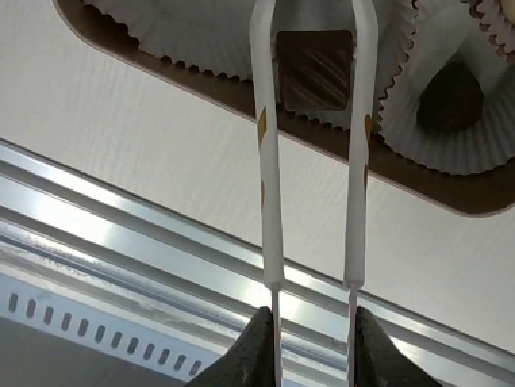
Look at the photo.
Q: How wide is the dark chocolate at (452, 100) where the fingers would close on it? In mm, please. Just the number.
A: 26
